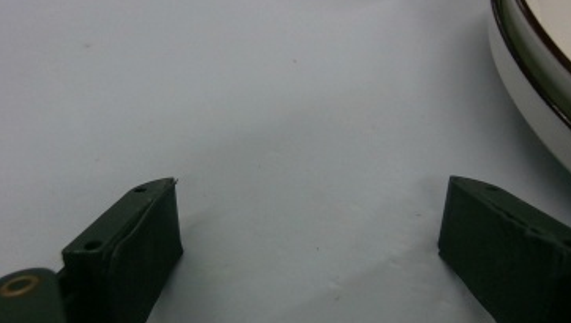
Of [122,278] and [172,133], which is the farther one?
[172,133]

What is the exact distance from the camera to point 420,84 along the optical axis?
13.6 centimetres

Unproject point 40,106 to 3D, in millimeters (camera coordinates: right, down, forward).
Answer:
(-97, -22, 134)

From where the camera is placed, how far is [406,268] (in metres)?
0.098

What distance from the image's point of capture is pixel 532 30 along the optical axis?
0.088 metres

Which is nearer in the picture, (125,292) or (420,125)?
(125,292)

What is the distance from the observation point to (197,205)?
110mm

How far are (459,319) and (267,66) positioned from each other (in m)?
0.110

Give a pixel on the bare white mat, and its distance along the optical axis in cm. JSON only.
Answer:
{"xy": [264, 101], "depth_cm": 13.2}

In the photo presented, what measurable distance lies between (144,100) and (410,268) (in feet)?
0.370

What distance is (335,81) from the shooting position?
0.137 meters

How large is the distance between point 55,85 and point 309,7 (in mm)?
115

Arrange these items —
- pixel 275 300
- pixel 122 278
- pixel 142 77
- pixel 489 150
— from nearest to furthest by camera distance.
pixel 122 278 < pixel 275 300 < pixel 489 150 < pixel 142 77

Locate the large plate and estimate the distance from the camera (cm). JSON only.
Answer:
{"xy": [556, 85], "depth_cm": 8.6}

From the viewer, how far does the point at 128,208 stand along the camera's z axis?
7.3 centimetres

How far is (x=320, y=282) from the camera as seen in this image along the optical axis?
0.097 meters

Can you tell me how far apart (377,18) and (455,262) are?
0.378 ft

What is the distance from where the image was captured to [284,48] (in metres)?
0.148

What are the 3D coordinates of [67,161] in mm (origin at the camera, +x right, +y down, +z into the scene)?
(-77, 0, 120)
